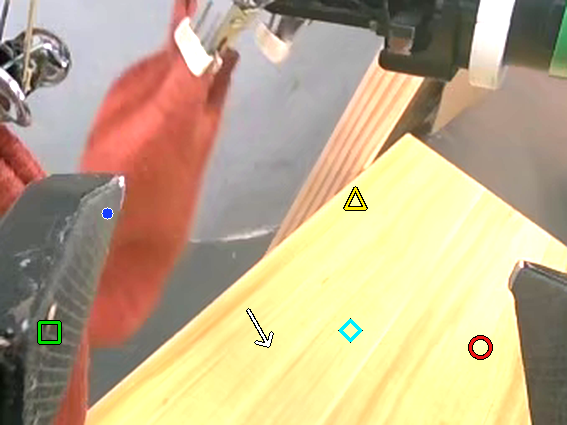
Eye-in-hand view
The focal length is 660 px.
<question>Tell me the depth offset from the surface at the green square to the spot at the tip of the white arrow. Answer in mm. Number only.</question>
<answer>359</answer>
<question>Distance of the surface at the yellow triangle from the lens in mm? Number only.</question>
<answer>558</answer>
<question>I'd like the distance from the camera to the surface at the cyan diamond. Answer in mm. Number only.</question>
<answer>450</answer>
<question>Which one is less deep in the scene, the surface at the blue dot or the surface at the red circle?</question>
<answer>surface at the blue dot</answer>
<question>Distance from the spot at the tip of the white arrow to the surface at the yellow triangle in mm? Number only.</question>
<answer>177</answer>
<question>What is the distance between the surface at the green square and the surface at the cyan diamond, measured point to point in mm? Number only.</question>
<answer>394</answer>
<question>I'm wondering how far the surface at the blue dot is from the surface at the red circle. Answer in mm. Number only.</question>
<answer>412</answer>
